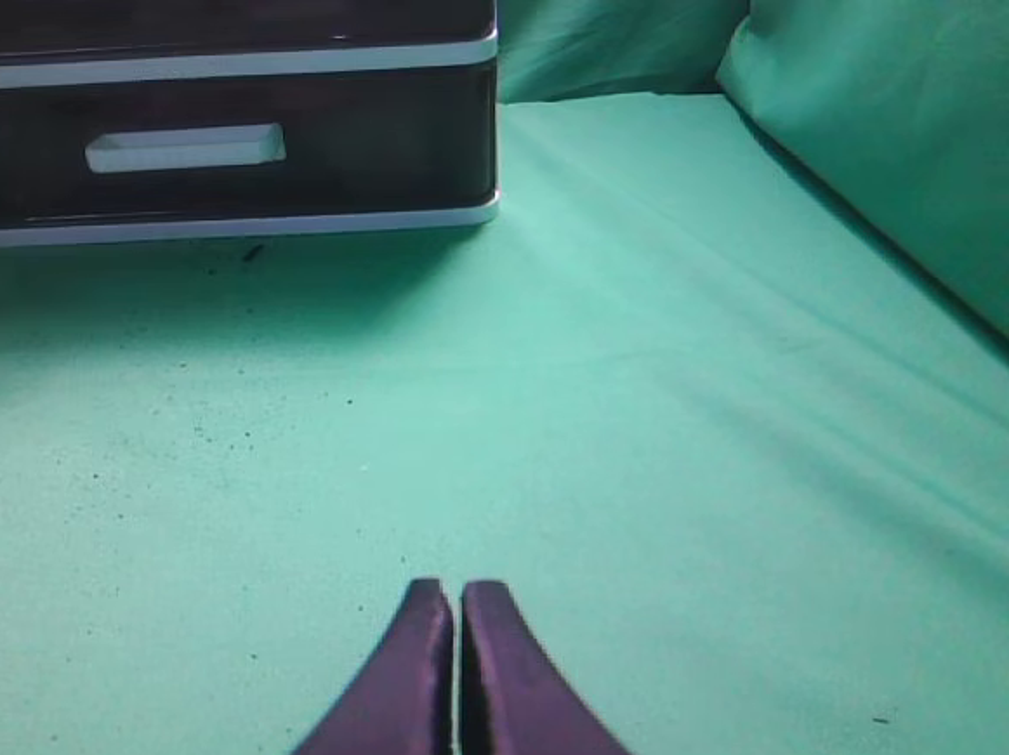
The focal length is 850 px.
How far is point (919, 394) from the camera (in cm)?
34.6
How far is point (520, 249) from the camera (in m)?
0.460
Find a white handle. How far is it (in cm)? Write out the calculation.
Position in the image: (250, 143)
Edge pixels: (85, 155), (283, 143)
Size in pixels = √((283 - 85)² + (155 - 143)²) = 198 px
True size ≈ 10.0 cm
Depth = focal length × true size / size in pixels = 850 × 10.0 / 198 = 42.9 cm
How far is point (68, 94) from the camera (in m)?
0.450
